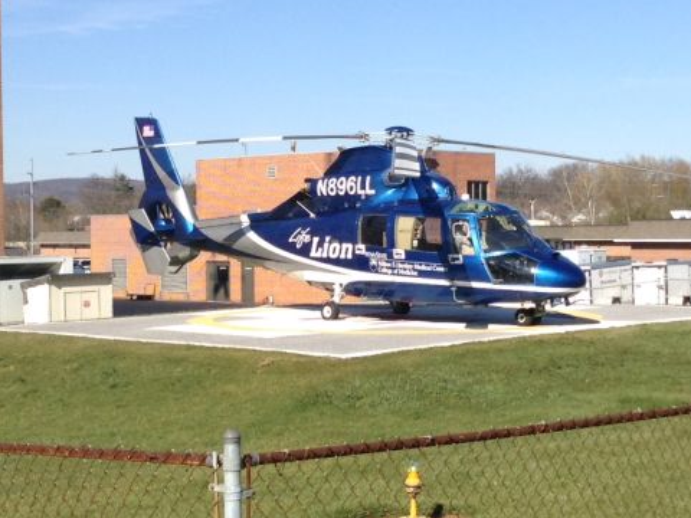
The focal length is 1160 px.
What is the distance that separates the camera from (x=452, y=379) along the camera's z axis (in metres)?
20.1

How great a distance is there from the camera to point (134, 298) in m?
64.8

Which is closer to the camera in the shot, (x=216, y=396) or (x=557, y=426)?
(x=557, y=426)

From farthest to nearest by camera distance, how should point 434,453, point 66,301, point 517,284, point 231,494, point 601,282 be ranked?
point 601,282, point 66,301, point 517,284, point 434,453, point 231,494

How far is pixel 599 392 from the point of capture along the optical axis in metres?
19.6

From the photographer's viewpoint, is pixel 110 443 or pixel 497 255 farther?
pixel 497 255

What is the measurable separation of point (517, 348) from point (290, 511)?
37.6 feet

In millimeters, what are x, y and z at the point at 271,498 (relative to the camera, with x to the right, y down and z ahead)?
(-826, 2668, 12954)

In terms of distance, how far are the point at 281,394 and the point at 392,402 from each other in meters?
2.05

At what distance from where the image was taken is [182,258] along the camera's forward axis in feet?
110

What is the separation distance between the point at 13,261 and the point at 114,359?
19.5 metres

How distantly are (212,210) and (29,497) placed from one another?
4567cm

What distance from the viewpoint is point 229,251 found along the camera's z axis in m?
31.7

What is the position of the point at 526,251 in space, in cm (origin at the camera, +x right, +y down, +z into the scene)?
(399, -18, 2561)

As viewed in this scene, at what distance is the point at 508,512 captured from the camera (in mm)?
11470

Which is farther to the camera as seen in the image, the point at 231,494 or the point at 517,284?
the point at 517,284

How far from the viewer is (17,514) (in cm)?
1302

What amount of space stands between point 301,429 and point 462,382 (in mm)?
3543

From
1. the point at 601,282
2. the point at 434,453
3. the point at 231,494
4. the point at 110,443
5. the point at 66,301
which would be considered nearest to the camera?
the point at 231,494

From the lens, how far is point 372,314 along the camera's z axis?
3165cm

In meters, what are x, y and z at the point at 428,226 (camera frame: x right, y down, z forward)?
(1.90, -0.74, 26.60)

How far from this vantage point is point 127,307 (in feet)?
168

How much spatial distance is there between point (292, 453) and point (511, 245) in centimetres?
2001
